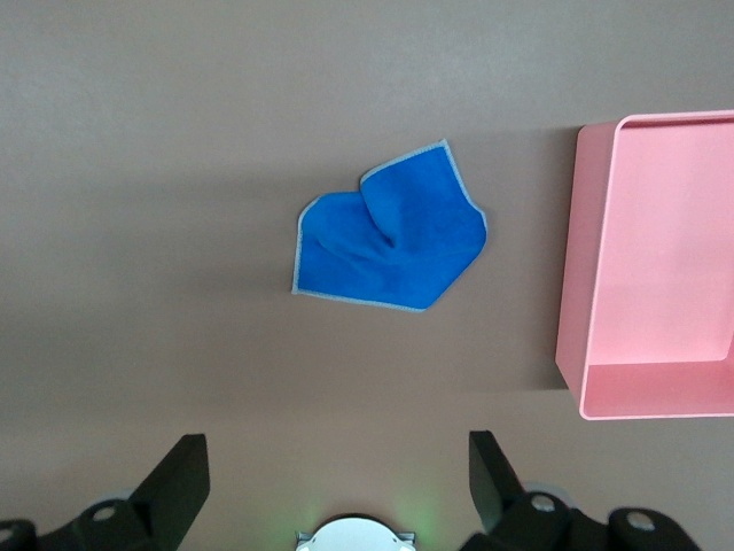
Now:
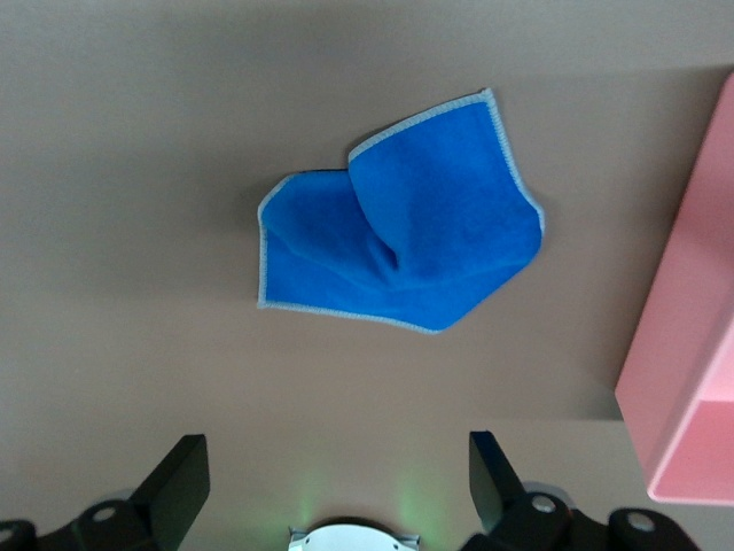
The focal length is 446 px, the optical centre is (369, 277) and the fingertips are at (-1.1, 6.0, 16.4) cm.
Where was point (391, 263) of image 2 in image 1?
[389, 245]
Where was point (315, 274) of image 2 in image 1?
[334, 268]
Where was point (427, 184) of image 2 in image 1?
[410, 196]
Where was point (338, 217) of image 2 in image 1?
[353, 220]
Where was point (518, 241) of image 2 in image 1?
[470, 232]
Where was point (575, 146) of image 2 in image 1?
[499, 174]
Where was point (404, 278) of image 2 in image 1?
[399, 252]
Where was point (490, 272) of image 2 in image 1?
[455, 255]
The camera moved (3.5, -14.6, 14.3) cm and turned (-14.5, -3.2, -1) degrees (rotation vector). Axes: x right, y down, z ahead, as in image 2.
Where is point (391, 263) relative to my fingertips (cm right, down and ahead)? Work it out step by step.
In image 1: (389, 245)
Lens distortion: small
Without the rotation = (389, 245) rotated by (14.5, 3.2, 1) degrees = (418, 127)
Shift in y = 127 - 263 = -136 px
Pixels from centre = 127 - 277 = -150 px
Depth = (focal length * move down - pixels from centre * move ahead) / shift = (446 * (-14.6) - (-150) * 14.3) / (-136) = (-6511.6 - (-2145)) / (-136) = -4366.6 / (-136) = 32.1 cm
Right of the camera = (x - centre x) * depth / focal length = (391 - 369) * 32.1 / 446 = 1.6 cm
Down from the camera = (y - centre y) * depth / focal length = (263 - 277) * 32.1 / 446 = -1.0 cm
Offset = (right, down, depth) - fingertips = (1.6, -1.0, 32.1) - (-1.1, 6.0, 16.4) = (2.7, -7.0, 15.7) cm
Would the fingertips close on that exact spot? no
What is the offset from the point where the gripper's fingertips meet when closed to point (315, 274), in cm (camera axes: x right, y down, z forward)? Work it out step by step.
In image 1: (334, 268)
Lens distortion: small
Without the rotation = (334, 268) rotated by (14.5, 3.2, 1) degrees = (359, 152)
Shift in y = 152 - 274 = -122 px
Pixels from centre = 152 - 277 = -125 px
Depth = (focal length * move down - pixels from centre * move ahead) / shift = (446 * (-14.6) - (-125) * 14.3) / (-122) = (-6511.6 - (-1787.5)) / (-122) = -4724.1 / (-122) = 38.7 cm
Right of the camera = (x - centre x) * depth / focal length = (315 - 369) * 38.7 / 446 = -4.7 cm
Down from the camera = (y - centre y) * depth / focal length = (274 - 277) * 38.7 / 446 = -0.3 cm
Offset = (right, down, depth) - fingertips = (-4.7, -0.3, 38.7) - (-1.1, 6.0, 16.4) = (-3.6, -6.3, 22.3) cm
Would the fingertips close on that exact spot? no
